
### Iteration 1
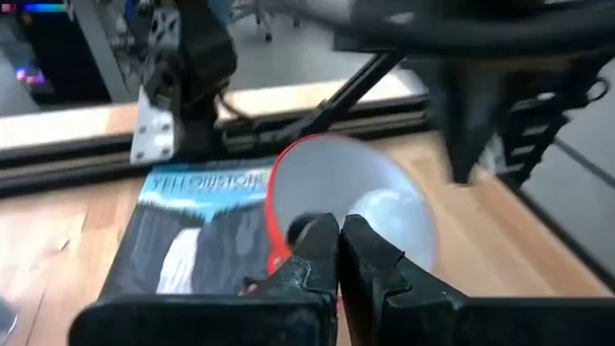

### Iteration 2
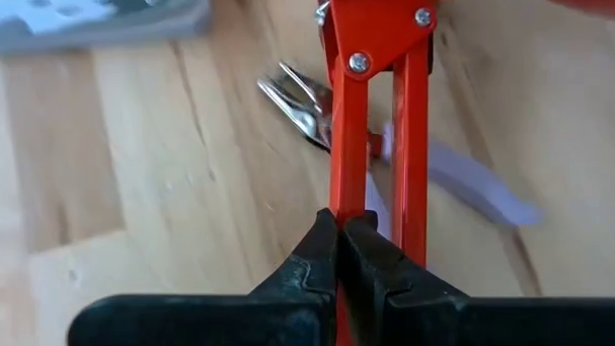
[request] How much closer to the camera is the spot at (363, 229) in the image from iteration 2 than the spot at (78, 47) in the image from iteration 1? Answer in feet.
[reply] 5.2 feet
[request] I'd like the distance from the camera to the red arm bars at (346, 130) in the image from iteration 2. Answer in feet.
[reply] 0.3 feet
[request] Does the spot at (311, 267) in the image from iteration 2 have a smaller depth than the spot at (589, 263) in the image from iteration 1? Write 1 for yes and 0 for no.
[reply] 1
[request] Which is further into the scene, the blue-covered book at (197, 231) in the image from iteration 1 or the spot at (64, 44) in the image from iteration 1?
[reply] The spot at (64, 44) in the image from iteration 1
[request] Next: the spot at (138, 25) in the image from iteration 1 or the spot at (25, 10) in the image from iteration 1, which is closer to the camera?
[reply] The spot at (25, 10) in the image from iteration 1
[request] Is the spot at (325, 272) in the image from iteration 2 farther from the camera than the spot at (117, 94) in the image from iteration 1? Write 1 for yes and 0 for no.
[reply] 0
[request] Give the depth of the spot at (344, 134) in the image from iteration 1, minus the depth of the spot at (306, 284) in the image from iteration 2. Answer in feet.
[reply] 1.3 feet
